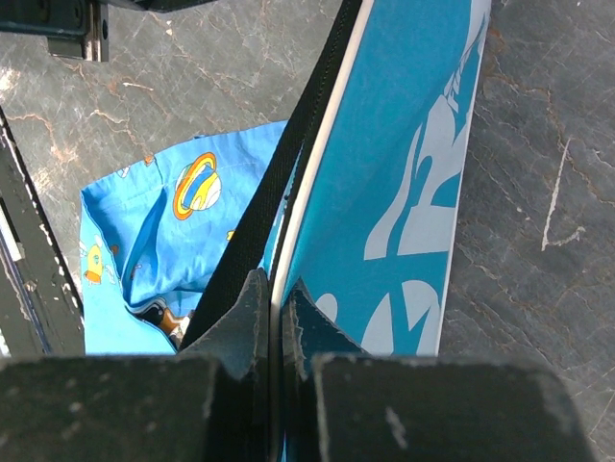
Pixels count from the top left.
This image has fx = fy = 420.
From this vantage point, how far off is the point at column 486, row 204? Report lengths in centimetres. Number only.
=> 27.1
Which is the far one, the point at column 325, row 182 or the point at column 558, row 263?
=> point at column 558, row 263
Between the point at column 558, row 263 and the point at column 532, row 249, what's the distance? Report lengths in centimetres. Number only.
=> 1.6
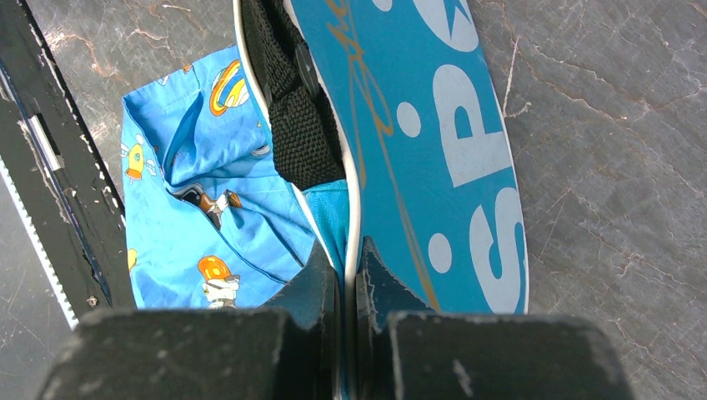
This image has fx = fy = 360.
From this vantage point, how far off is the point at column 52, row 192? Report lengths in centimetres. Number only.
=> 40.5
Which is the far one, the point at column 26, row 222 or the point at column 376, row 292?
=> point at column 26, row 222
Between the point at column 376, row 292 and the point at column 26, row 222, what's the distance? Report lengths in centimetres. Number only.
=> 50.6
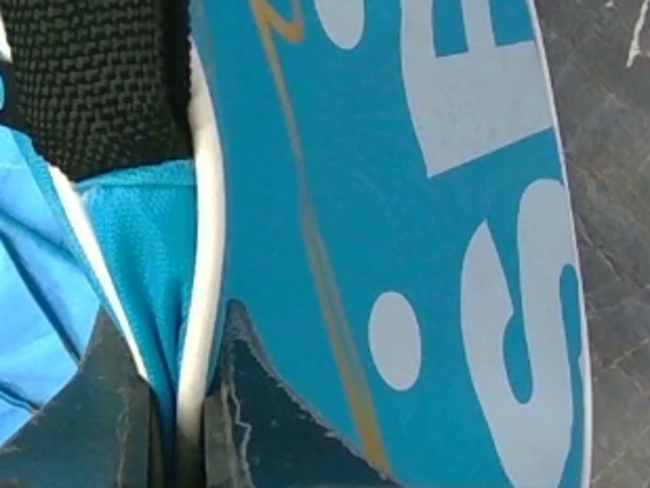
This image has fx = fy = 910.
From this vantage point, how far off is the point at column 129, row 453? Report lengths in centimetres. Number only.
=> 8.2
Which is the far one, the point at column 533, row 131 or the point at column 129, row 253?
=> point at column 533, row 131
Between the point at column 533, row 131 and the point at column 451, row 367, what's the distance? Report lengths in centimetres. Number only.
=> 10.0
